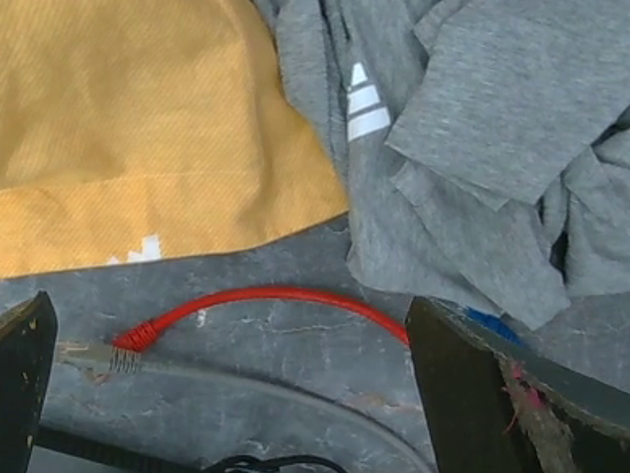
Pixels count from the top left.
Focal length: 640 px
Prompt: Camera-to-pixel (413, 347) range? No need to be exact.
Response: 15 cm.

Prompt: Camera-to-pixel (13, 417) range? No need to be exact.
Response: 12 cm.

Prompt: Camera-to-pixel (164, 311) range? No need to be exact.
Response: 33 cm.

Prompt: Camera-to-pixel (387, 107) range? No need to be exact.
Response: 32 cm.

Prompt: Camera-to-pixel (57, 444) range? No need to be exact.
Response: 31 cm.

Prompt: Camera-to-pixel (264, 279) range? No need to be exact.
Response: 34 cm.

